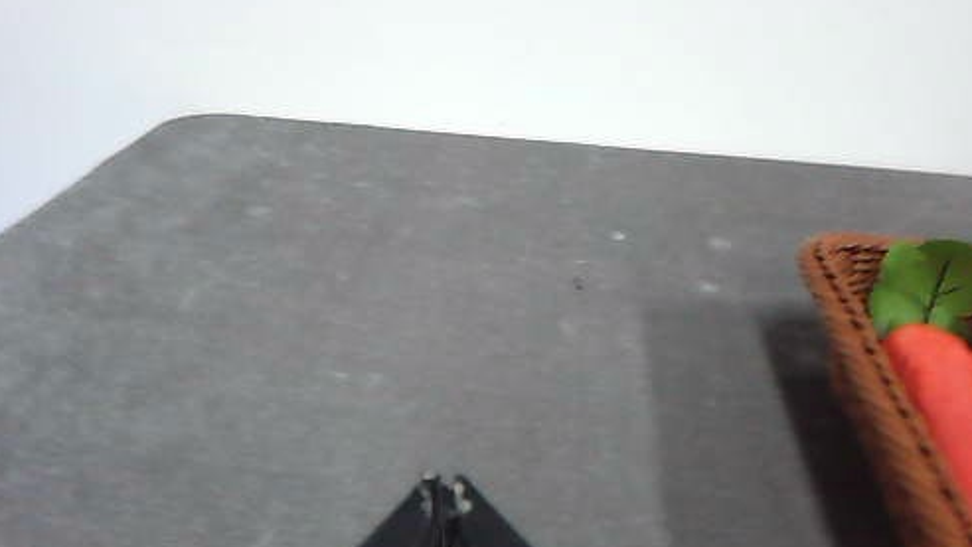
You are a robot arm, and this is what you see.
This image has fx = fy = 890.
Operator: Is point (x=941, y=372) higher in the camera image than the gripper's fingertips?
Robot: Yes
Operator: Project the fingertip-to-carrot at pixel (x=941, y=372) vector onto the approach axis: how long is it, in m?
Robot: About 0.213 meters
